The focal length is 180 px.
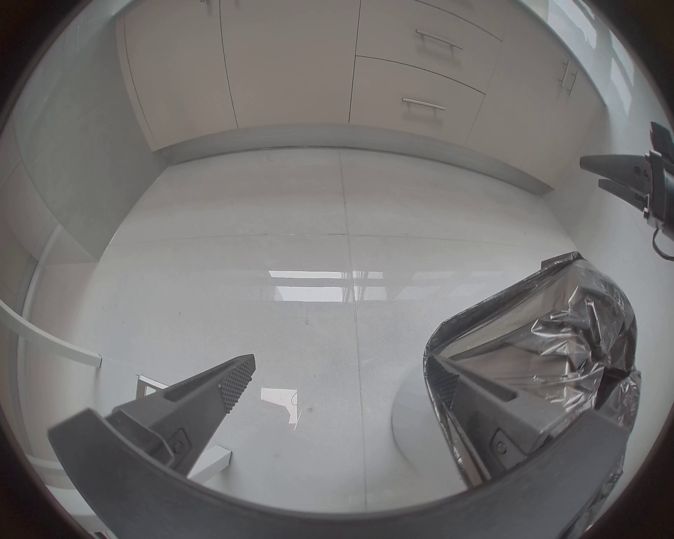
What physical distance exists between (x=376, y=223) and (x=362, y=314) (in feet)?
0.72

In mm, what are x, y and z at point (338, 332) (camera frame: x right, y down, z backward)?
(3, 99, -278)

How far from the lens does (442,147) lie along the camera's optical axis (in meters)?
0.58

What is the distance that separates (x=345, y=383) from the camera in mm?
238

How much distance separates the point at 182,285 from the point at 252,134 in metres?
0.58

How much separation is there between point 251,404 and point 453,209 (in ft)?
2.17

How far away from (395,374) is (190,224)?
55.9cm

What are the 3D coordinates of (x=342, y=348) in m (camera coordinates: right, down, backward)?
(0.008, 0.121, -0.265)

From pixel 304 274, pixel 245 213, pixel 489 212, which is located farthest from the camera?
pixel 489 212

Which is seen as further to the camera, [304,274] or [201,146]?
[201,146]

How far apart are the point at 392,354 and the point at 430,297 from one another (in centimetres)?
13.1

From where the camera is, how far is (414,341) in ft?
0.90

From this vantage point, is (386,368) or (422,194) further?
(422,194)

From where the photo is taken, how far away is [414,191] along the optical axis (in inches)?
19.71

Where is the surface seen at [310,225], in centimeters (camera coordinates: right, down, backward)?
(-5.8, -9.9, -39.4)

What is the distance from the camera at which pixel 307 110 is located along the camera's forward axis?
1.492ft

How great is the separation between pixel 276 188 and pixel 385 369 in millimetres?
494

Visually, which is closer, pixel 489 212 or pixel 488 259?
pixel 488 259

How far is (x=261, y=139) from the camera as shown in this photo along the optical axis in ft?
1.85

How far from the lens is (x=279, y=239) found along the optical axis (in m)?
0.37

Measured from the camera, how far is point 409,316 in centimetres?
29.8

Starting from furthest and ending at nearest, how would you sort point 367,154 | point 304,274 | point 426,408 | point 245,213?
1. point 367,154
2. point 245,213
3. point 304,274
4. point 426,408

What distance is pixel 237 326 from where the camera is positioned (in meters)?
0.27
